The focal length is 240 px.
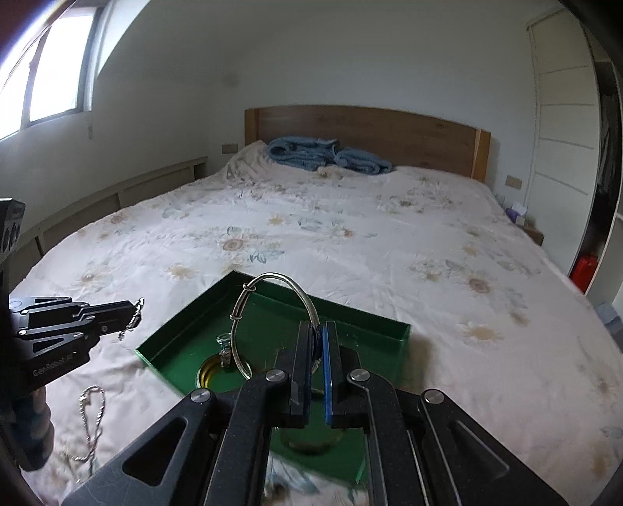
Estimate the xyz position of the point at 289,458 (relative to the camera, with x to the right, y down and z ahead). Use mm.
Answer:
(-26, 184, 173)

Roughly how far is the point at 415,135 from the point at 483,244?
3.680ft

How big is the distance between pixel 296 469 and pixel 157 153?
75.57 inches

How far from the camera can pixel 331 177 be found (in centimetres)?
128.0

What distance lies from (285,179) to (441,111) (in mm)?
1216

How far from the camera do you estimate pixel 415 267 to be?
489 mm

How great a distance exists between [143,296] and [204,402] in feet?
1.367

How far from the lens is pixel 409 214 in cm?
82.1

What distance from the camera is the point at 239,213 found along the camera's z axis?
75.6 cm

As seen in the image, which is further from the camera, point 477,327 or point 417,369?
point 477,327

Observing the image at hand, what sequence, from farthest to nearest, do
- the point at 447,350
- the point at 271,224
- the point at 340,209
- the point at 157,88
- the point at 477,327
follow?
the point at 157,88
the point at 340,209
the point at 271,224
the point at 477,327
the point at 447,350

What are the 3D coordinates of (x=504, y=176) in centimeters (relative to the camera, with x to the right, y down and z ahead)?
(146.7, -69.6, 135.8)

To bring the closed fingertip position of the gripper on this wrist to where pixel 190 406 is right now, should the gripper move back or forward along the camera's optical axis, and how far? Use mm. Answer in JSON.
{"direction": "back", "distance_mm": 71}

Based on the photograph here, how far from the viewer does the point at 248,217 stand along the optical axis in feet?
2.358

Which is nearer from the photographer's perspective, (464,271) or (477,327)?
(477,327)

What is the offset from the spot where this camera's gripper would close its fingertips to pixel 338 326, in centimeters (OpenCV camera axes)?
(3.0, 5.2, 21.3)

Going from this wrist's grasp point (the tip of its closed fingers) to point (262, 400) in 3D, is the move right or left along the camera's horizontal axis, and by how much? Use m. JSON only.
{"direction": "left", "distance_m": 0.018}

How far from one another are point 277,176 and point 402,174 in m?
0.703

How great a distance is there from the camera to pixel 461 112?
1225mm

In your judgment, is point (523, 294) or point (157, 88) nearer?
point (523, 294)

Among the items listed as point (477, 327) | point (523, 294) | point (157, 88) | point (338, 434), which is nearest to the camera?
point (338, 434)

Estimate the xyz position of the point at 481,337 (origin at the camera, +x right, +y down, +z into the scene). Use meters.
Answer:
(0.260, 0.115, 0.305)

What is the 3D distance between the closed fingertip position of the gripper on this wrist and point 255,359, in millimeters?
193

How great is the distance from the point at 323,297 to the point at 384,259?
0.194 meters

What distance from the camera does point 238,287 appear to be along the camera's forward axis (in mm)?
401

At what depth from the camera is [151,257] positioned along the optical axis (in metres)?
0.485

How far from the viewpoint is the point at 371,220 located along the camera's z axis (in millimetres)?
728
